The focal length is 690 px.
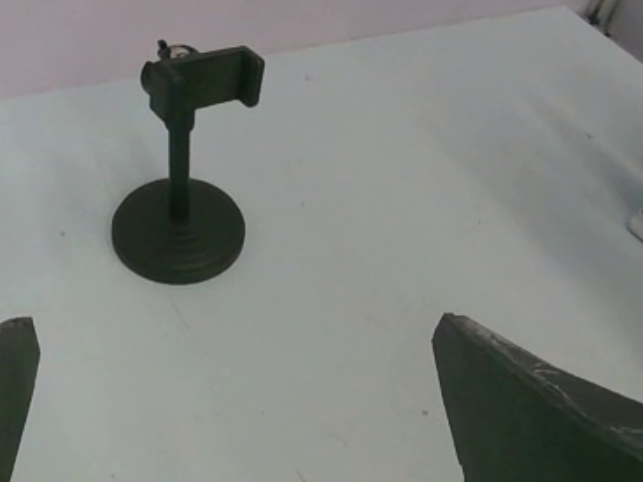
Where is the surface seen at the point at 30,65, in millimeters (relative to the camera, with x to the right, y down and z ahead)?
(-287, -173, 647)

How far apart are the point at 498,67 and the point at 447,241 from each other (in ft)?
1.01

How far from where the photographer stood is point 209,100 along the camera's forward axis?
1.461 ft

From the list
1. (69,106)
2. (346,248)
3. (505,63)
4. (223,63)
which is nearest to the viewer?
(223,63)

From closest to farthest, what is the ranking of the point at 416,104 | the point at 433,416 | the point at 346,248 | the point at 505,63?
the point at 433,416 → the point at 346,248 → the point at 416,104 → the point at 505,63

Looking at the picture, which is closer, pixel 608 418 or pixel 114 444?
pixel 608 418

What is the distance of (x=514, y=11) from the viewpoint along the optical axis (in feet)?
3.03

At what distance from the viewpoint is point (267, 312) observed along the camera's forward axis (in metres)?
0.54

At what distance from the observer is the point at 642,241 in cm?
66.2

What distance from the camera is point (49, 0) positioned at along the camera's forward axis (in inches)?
24.10

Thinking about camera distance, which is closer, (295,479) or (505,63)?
(295,479)

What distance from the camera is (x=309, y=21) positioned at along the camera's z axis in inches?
30.45

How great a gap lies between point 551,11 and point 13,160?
71.6 centimetres

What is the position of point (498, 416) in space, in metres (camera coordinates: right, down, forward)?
(0.029, 0.029, 0.117)

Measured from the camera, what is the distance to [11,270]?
0.52 metres

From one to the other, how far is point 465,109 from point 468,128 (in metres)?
0.04

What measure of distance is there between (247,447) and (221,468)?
2.3 centimetres

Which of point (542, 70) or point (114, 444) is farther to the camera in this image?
point (542, 70)

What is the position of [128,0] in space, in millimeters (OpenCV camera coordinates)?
(-188, -235, 651)

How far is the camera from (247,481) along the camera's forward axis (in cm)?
44.2

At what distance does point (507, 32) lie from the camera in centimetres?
89.1

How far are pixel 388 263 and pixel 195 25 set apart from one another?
329 millimetres

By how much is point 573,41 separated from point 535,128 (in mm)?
216
